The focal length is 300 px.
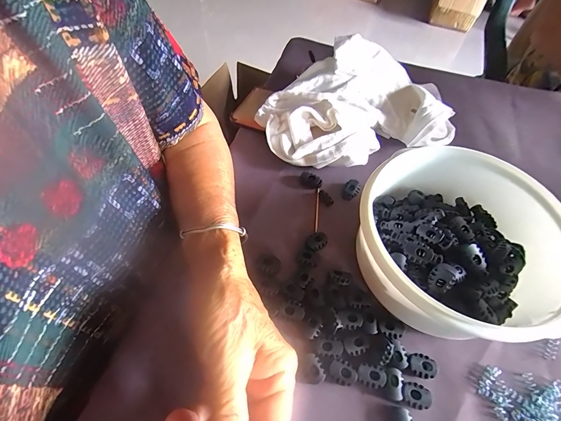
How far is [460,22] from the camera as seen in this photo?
1.49 m

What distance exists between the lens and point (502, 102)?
41.5cm

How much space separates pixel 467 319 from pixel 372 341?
0.260 feet

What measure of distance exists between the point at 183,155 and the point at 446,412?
308 millimetres

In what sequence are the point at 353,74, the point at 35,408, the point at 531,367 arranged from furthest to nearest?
the point at 353,74 > the point at 531,367 > the point at 35,408

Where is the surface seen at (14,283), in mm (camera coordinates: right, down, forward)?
(-156, 43, 176)

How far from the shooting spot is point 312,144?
0.33 meters

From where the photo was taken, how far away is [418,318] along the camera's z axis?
0.23m

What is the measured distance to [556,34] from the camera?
0.40m

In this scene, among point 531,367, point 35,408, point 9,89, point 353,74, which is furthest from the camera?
point 353,74

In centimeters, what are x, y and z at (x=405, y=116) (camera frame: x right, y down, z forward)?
(15.6, -11.7, 37.0)

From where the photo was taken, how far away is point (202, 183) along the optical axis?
0.27 metres

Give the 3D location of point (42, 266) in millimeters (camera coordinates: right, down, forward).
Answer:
(-154, 36, 194)

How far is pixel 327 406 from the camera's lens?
22.4 cm

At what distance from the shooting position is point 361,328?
24.9 cm

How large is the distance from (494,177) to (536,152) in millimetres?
177

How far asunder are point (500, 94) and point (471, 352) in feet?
1.23

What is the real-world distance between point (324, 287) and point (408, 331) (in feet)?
0.25

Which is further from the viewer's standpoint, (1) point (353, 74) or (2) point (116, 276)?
(1) point (353, 74)

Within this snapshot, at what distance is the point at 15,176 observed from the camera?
0.17m

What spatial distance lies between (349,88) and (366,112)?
5.0 cm

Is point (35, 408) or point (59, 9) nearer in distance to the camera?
point (59, 9)

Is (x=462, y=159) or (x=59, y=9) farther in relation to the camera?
(x=462, y=159)
